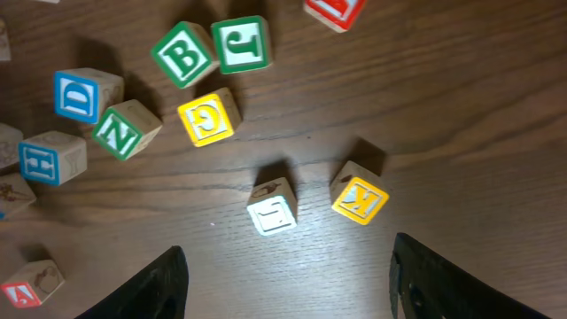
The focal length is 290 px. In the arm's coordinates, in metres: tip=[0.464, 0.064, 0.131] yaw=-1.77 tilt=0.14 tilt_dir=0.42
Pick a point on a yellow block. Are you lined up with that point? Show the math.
Yellow block: pixel (361, 200)
Spot straight below the gripper: (295, 147)
Error right in the picture ≈ 0.048 m
Error up in the picture ≈ -0.030 m
Picture right, in the arm's axes = (cos(yaw), sin(yaw)) = (cos(-1.77), sin(-1.77)) = (-0.198, -0.980)
Picture up, in the arm's axes = (-sin(yaw), cos(yaw)) = (0.980, -0.198)
Move = error right × picture right + error up × picture up = 0.048 × (-0.198, -0.980) + (-0.030) × (0.980, -0.198) = (-0.039, -0.041) m
Target = tip + move = (0.464, 0.064) + (-0.039, -0.041) = (0.425, 0.023) m
Length of the move = √((-0.039)² + (-0.041)²) = 0.057 m
Lined up (within 0.02 m)? 0.057 ≥ 0.02, so no
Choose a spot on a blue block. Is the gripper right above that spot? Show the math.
Blue block: pixel (77, 97)
Spot straight below the gripper: (295, 147)
Error right in the picture ≈ -0.147 m
Error up in the picture ≈ 0.041 m
Picture right, in the arm's axes = (cos(yaw), sin(yaw)) = (cos(-1.77), sin(-1.77)) = (-0.198, -0.980)
Picture up, in the arm's axes = (-sin(yaw), cos(yaw)) = (0.980, -0.198)
Move = error right × picture right + error up × picture up = -0.147 × (-0.198, -0.980) + 0.041 × (0.980, -0.198) = (0.069, 0.136) m
Target = tip + move = (0.464, 0.064) + (0.069, 0.136) = (0.533, 0.200) m
Length of the move = √(0.069² + 0.136²) = 0.153 m
Lined up (within 0.02 m)? 0.153 ≥ 0.02, so no
